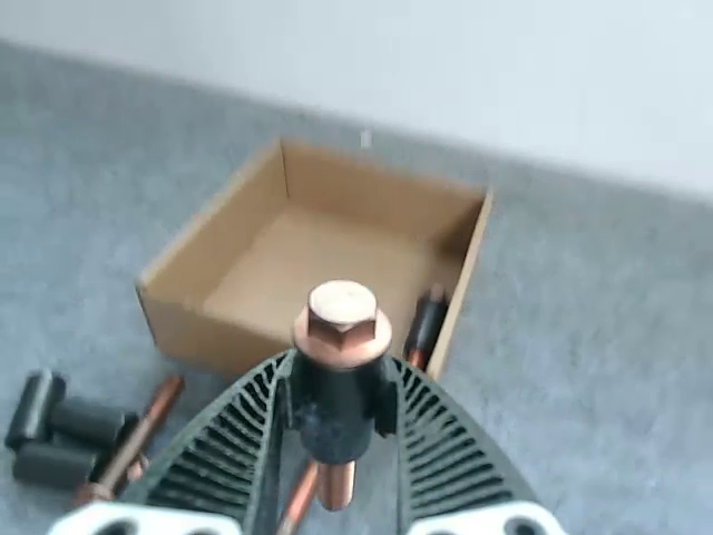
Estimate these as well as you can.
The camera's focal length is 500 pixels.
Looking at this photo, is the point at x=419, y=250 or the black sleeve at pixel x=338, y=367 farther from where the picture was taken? The point at x=419, y=250
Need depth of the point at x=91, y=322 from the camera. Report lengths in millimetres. 297 mm
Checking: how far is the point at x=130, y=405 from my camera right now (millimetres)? 259 mm
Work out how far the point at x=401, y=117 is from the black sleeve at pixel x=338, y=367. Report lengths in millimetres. 404 mm
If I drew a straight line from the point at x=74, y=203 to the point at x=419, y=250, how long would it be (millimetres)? 264 mm
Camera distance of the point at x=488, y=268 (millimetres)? 353 mm
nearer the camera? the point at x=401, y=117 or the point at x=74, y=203 The point at x=74, y=203
